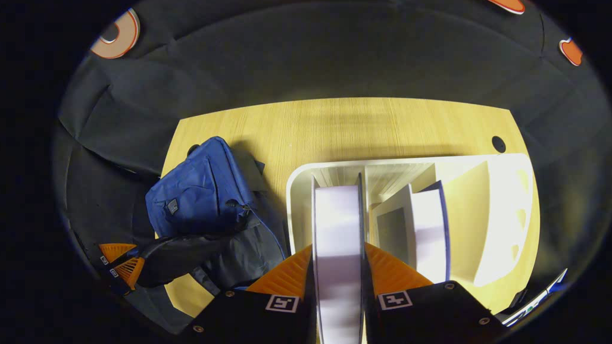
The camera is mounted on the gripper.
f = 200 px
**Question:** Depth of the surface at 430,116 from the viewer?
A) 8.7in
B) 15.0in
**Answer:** B

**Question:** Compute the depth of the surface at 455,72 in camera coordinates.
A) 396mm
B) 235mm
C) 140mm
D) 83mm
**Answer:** B

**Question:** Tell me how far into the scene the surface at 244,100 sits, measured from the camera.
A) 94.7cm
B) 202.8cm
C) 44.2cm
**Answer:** C

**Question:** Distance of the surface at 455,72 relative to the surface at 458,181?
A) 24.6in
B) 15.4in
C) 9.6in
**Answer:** C

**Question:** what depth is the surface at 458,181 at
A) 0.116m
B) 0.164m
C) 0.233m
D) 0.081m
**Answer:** C

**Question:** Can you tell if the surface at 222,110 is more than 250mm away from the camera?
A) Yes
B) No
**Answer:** A

